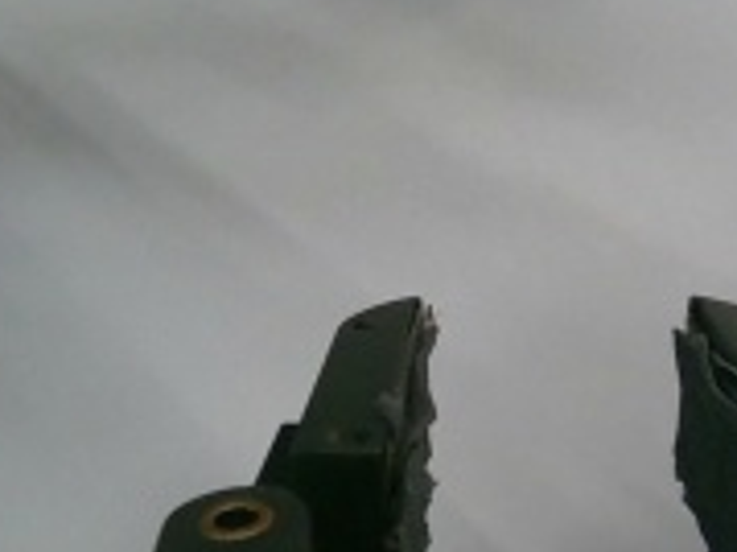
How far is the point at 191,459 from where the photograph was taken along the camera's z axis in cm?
16.1

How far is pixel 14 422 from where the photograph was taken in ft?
0.562

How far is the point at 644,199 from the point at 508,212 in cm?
3.2

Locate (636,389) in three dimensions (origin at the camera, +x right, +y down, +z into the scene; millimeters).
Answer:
(50, 21, 162)

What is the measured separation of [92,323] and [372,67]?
107 millimetres

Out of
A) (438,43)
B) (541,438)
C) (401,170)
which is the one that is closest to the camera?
(541,438)

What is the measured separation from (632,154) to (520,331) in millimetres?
65

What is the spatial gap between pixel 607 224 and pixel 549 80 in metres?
0.060

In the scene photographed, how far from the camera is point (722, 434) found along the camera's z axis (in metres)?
0.083

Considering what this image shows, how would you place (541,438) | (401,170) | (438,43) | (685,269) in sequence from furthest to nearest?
1. (438,43)
2. (401,170)
3. (685,269)
4. (541,438)

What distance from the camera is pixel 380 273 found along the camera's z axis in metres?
0.191

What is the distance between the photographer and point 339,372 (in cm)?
8.8

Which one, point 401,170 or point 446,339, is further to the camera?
point 401,170

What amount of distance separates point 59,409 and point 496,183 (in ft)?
0.345

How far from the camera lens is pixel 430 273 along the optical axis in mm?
190

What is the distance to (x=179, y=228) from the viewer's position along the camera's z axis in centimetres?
20.7

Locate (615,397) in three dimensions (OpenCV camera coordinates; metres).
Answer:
(0.046, 0.023, 0.161)

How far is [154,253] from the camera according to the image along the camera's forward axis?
20.2 cm

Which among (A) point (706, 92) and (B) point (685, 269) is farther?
(A) point (706, 92)

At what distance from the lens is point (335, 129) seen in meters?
0.230

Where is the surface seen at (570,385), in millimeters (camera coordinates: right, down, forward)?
(38, 21, 165)

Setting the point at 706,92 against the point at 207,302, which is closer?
the point at 207,302

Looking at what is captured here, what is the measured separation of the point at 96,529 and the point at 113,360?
38 mm
